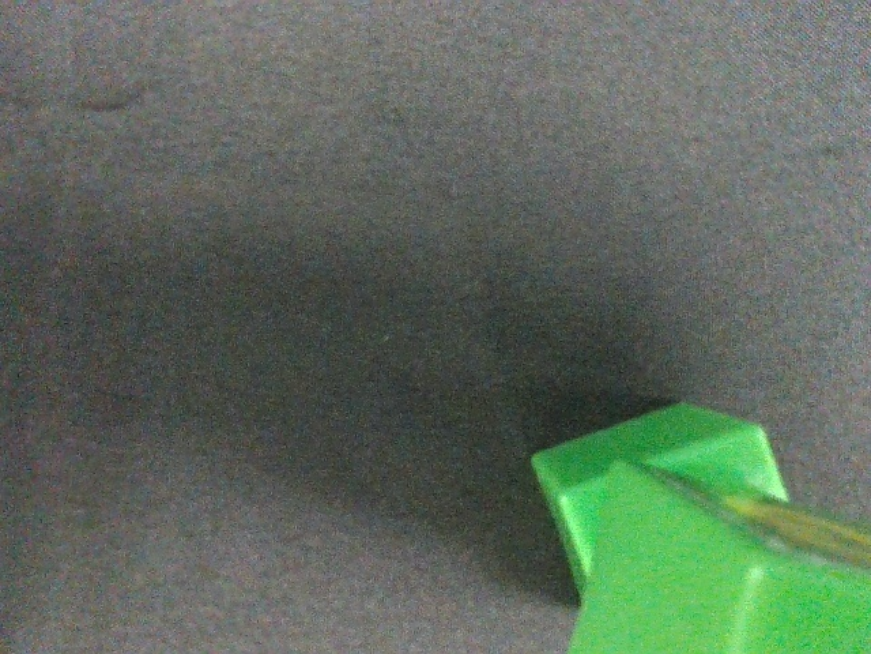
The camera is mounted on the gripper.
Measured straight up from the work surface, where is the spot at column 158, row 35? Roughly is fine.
Measured up from the work surface, the spot at column 158, row 35 is at 0mm.
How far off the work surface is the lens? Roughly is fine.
The camera is 157mm above the work surface.
